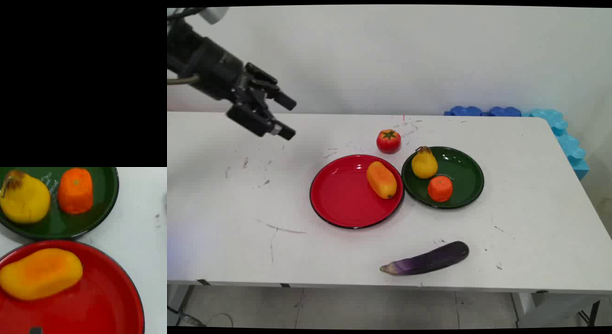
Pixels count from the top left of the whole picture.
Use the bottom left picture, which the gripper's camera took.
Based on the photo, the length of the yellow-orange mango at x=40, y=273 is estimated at 115 millimeters.
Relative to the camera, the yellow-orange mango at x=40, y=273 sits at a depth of 472 millimeters.
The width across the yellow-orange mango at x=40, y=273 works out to 67 millimeters.
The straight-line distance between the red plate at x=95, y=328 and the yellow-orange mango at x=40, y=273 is 116 millimeters.
